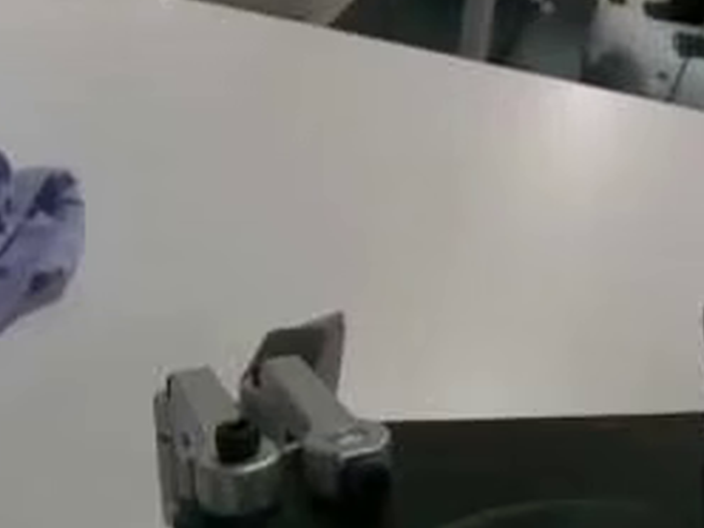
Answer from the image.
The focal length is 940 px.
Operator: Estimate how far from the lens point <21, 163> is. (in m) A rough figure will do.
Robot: The estimated depth of point <21, 163> from the camera is 0.46 m.
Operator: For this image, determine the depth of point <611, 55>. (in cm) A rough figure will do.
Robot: Seen from the camera, point <611, 55> lies at a depth of 217 cm.
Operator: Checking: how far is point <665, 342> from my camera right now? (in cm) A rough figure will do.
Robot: The camera is separated from point <665, 342> by 38 cm.
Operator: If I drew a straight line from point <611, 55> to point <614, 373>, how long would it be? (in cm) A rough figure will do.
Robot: The vector from point <611, 55> to point <614, 373> has a length of 196 cm.
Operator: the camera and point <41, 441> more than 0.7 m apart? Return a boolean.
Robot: false
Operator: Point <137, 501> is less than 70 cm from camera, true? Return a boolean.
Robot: true
